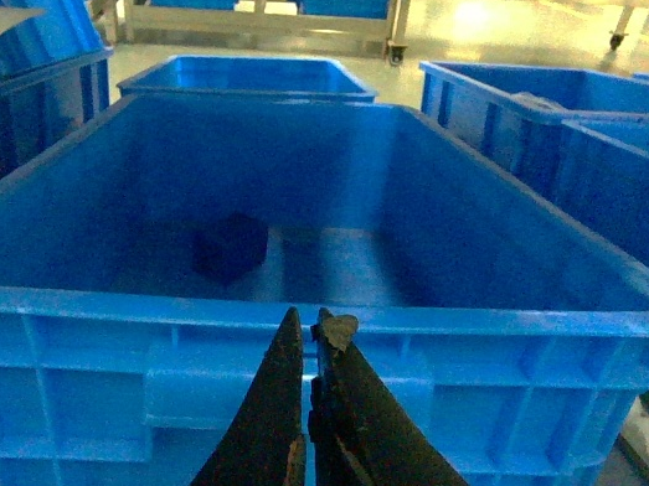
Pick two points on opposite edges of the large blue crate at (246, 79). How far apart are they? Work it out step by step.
Real size ≈ 32.2 cm
Endpoints: (132, 78), (360, 80)
Size in pixels = √((360 - 132)² + (80 - 78)²) = 228 px
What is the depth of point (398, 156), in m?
0.552
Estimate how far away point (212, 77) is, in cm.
98.6
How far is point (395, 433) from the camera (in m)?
0.069
